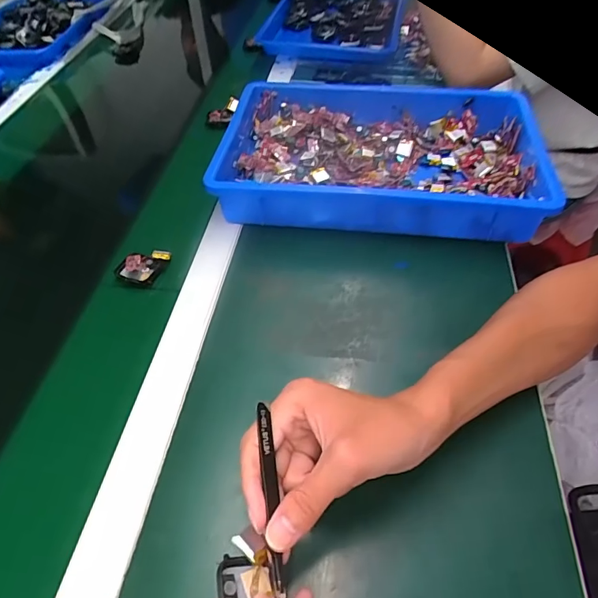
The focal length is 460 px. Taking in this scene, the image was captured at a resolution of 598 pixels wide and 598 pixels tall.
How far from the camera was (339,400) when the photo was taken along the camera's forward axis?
11.78 inches

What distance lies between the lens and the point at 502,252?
0.487 meters

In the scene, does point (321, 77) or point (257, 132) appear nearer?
point (257, 132)

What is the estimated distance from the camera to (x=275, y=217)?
0.515m

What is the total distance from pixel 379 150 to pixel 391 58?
0.303 metres

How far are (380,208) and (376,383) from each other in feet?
0.623

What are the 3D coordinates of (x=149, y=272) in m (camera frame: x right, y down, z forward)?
(-0.159, -0.029, 0.489)

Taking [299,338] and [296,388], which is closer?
[296,388]

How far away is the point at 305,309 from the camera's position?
44.9cm

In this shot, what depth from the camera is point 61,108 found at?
6.347ft

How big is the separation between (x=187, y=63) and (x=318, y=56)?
1292mm

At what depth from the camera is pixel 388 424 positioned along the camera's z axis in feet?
0.942

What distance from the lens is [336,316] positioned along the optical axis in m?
0.445

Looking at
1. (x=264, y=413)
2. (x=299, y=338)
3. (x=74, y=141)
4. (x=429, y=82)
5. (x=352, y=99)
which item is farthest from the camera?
(x=74, y=141)

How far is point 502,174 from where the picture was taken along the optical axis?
56.2cm

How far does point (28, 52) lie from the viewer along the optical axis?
0.864 metres

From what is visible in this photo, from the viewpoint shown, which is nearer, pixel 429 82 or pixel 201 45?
pixel 429 82

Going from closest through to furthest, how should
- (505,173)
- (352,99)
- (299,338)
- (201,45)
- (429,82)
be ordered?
(299,338) → (505,173) → (352,99) → (429,82) → (201,45)

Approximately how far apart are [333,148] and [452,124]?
0.168 metres

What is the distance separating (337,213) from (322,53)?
0.436 meters

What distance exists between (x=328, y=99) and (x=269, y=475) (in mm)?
515

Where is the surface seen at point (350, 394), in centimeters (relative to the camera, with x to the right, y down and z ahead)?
(3.4, 6.3, 30.4)

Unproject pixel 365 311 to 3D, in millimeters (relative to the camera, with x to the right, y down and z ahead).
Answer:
(65, 13, 452)
